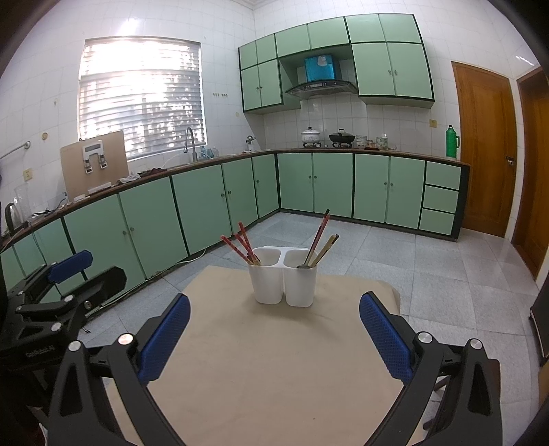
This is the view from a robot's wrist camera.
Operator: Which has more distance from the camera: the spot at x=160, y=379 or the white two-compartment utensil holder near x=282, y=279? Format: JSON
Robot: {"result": "white two-compartment utensil holder near x=282, y=279"}
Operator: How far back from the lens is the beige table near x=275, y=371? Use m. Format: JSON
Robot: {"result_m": 0.3}
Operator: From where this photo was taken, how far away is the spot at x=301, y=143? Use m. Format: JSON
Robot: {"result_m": 2.7}
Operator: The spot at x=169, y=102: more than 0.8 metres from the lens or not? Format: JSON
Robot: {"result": true}
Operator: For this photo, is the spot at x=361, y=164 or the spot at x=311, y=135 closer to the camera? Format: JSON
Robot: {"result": "spot at x=361, y=164"}
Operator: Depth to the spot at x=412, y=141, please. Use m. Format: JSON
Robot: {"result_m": 1.9}
